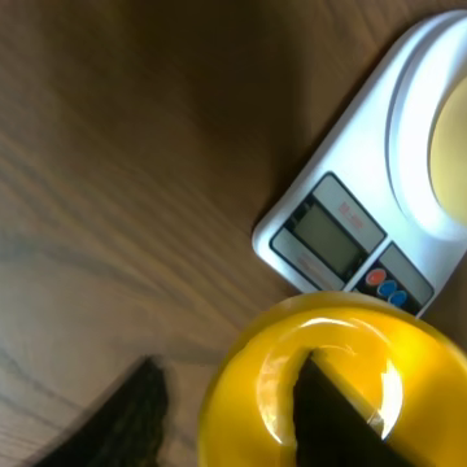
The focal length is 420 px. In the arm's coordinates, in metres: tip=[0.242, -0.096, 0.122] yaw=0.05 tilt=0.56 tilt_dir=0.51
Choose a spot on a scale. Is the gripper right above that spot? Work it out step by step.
Scale: pixel (359, 234)
Spot straight below the gripper: (98, 250)
Error right in the image ≈ 0.151 m
Error up in the image ≈ -0.003 m
Image right, in the arm's axes = (cos(yaw), sin(yaw)) = (cos(0.05), sin(0.05)) = (0.999, 0.050)
Image up, in the arm's axes = (-sin(yaw), cos(yaw)) = (-0.050, 0.999)
Move = error right * image right + error up * image up = 0.151 * (0.999, 0.050) + (-0.003) * (-0.050, 0.999) = (0.151, 0.005) m
Goal = tip + move = (0.242, -0.096) + (0.151, 0.005) = (0.393, -0.091) m
Length of the move = sqrt(0.151^2 + 0.005^2) = 0.151 m
Lined up (within 0.02 m)? 0.151 >= 0.02, so no
